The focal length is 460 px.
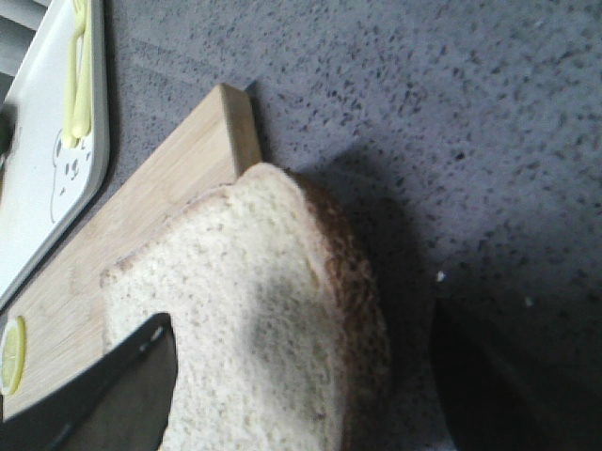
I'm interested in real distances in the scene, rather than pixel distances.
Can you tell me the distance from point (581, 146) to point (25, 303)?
0.388 meters

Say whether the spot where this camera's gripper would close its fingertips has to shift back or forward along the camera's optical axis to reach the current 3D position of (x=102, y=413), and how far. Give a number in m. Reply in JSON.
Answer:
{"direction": "back", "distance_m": 0.041}

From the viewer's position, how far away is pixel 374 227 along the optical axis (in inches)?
5.97

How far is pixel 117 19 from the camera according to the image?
37.3 centimetres

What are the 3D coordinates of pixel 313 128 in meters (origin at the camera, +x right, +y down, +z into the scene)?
(0.006, -0.034, 0.182)

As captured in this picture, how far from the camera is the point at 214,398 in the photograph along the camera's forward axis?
145 millimetres

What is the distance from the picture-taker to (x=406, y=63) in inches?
6.09

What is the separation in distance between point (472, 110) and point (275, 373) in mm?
93

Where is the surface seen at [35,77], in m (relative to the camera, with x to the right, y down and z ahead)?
(-0.298, -0.155, 0.529)

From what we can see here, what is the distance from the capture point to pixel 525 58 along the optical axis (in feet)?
0.413

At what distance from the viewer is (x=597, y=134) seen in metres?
0.110

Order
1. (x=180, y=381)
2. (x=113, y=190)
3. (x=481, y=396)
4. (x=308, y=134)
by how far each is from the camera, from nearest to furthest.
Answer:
1. (x=481, y=396)
2. (x=180, y=381)
3. (x=308, y=134)
4. (x=113, y=190)

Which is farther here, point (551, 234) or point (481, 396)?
point (551, 234)

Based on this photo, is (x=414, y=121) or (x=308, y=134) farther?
(x=308, y=134)

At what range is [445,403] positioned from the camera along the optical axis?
0.353ft

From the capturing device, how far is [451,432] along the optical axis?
4.11 inches

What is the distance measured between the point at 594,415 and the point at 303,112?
0.480 ft

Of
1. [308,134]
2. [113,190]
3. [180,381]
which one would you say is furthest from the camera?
[113,190]

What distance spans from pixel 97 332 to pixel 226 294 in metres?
0.146

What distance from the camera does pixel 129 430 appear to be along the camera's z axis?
0.086m

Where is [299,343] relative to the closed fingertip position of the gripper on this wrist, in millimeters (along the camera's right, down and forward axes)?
(-3, 2, 7)

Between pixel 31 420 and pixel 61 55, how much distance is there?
47.8cm

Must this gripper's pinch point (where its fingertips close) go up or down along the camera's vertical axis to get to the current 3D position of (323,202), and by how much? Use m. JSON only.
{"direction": "up", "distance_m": 0.035}

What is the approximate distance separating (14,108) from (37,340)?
1.211ft

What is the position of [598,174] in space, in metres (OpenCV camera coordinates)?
(0.070, -0.009, 0.109)

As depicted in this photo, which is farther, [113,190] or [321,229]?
[113,190]

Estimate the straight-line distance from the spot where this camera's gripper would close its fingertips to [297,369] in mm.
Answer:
11
